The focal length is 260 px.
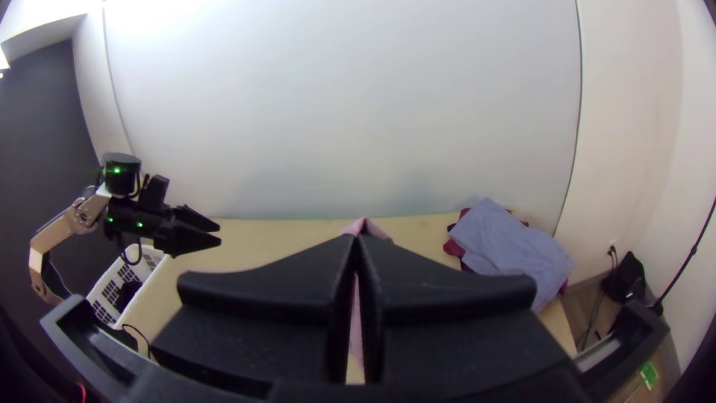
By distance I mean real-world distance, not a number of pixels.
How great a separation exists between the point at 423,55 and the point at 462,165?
13.75 inches

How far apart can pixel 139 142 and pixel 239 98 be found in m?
0.669

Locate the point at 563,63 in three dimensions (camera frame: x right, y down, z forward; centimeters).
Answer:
(63.6, -33.5, 55.0)

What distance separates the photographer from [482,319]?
1.49 inches

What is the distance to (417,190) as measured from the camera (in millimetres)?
804

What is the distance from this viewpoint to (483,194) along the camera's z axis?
0.782m

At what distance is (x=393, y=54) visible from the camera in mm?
632

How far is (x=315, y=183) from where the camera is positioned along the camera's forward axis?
0.838 metres

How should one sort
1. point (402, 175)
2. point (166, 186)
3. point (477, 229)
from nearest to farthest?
point (166, 186) → point (477, 229) → point (402, 175)

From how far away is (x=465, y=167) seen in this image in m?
0.749

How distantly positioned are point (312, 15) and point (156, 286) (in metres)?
0.999

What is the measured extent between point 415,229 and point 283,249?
1.320 ft

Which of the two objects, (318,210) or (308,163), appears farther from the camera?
(318,210)

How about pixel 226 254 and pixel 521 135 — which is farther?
pixel 226 254

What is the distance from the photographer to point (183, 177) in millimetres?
908

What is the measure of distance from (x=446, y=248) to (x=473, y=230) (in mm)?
94

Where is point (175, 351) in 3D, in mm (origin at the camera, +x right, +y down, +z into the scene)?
(-29, 29, 25)

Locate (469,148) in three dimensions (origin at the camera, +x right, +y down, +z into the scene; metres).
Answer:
(0.335, -0.067, 0.722)

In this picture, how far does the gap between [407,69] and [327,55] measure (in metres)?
0.224

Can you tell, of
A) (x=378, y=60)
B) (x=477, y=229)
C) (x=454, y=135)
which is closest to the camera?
(x=477, y=229)

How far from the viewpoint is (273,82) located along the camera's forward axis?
70.1cm

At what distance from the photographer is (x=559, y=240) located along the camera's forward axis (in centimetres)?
83.3

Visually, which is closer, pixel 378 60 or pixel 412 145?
pixel 378 60
